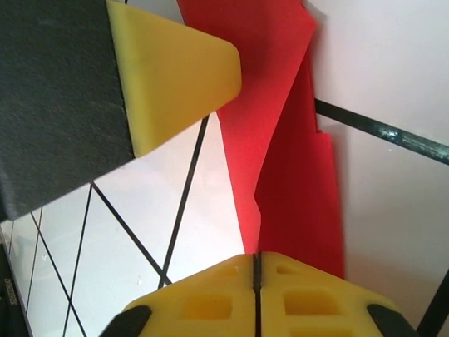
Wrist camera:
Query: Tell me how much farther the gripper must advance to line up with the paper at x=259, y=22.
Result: 5.0 centimetres
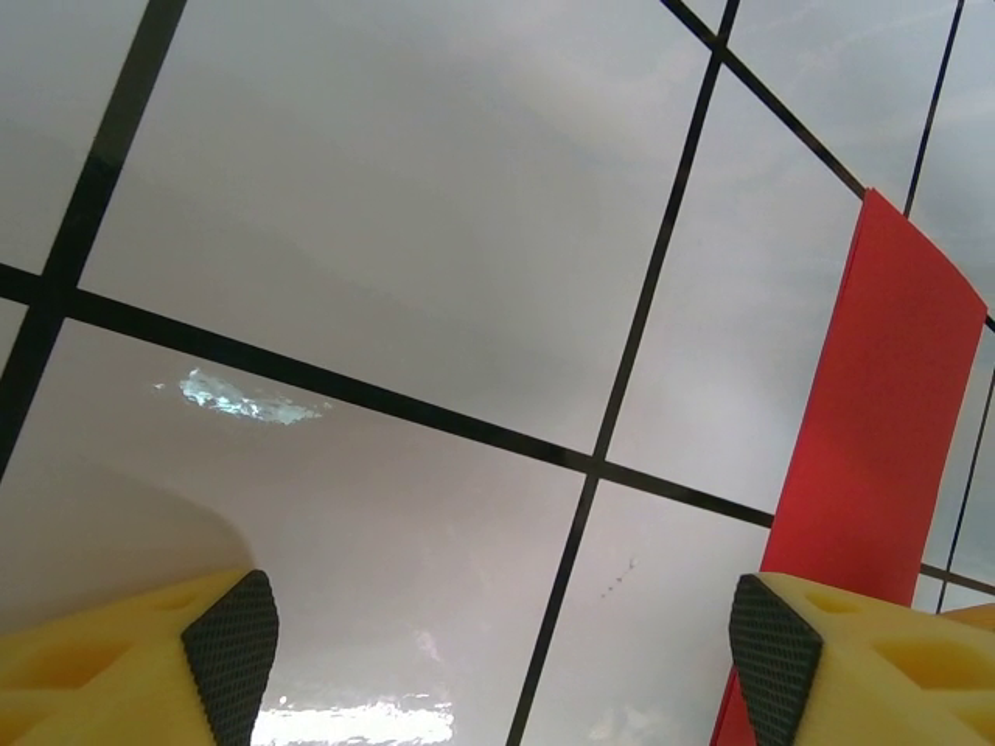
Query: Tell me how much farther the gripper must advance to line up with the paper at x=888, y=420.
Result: 10.6 centimetres
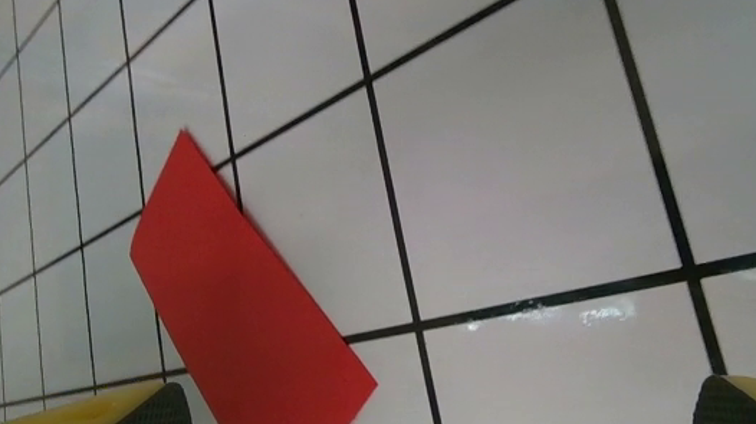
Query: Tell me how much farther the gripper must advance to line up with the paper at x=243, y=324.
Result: 15.6 centimetres
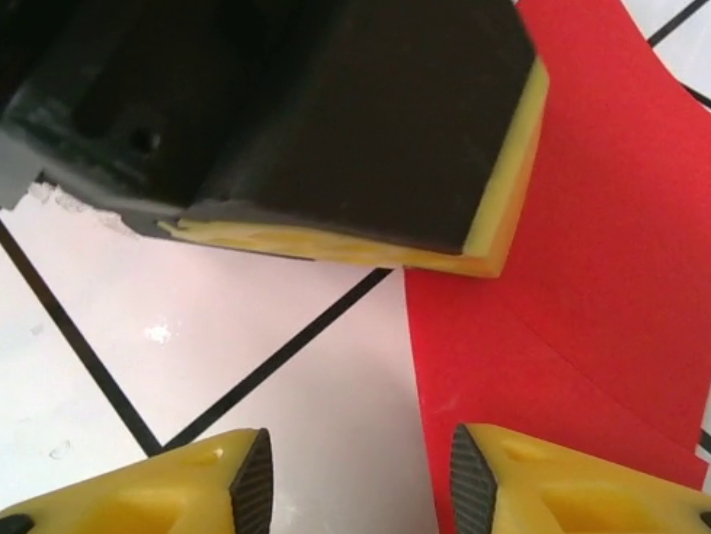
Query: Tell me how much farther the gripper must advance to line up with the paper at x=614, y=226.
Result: 8.5 centimetres
